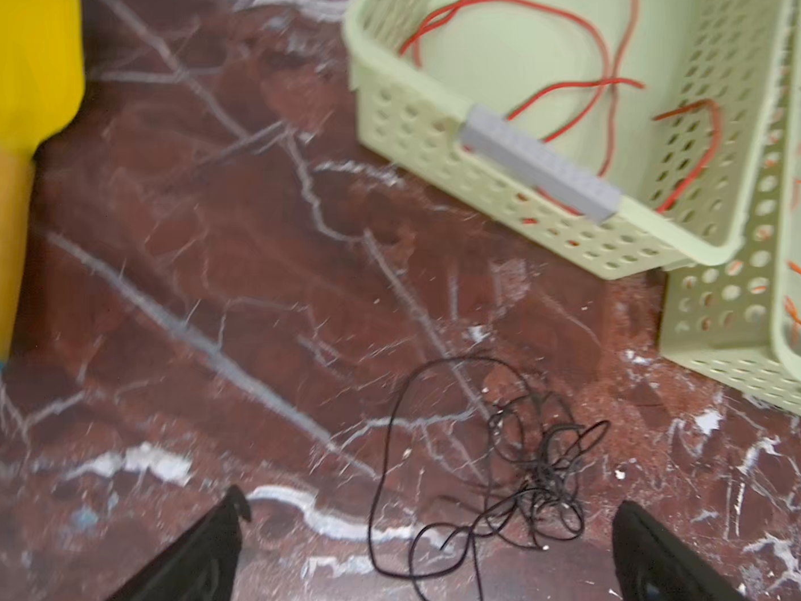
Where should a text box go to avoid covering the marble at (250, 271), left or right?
right
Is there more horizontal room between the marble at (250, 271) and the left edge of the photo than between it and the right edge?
no
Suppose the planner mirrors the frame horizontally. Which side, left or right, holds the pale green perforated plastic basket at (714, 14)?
left
